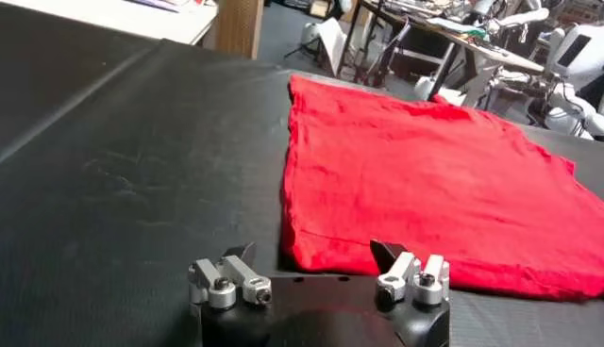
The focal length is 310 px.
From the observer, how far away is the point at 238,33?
103.4 cm

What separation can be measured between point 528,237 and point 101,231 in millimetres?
425

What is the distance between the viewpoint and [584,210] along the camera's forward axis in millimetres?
427

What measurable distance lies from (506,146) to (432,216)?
0.310 meters

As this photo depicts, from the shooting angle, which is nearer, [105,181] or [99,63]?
[105,181]

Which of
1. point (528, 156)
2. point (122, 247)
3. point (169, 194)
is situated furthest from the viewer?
point (528, 156)

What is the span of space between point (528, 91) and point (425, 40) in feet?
8.261

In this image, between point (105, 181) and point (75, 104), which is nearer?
point (105, 181)

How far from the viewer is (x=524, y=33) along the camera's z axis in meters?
2.583

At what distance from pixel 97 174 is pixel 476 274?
1.157 ft

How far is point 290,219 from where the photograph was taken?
27.9cm

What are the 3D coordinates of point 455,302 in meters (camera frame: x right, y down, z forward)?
(0.128, 0.107, 0.258)

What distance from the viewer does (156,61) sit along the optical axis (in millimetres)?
489

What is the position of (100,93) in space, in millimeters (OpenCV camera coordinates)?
(-249, -99, 378)

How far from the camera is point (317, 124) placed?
44.0 cm

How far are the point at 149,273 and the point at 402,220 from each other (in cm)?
23.4

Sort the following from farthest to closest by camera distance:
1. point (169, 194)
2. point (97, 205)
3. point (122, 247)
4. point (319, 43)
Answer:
point (319, 43), point (169, 194), point (97, 205), point (122, 247)

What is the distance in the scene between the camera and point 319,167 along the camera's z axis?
0.356 m

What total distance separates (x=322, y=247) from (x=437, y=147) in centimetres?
30.1

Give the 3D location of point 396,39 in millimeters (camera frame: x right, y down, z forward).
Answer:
(632, -908, 2071)

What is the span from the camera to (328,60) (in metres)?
3.090

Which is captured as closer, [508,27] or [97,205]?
[97,205]

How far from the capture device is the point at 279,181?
32.8 centimetres
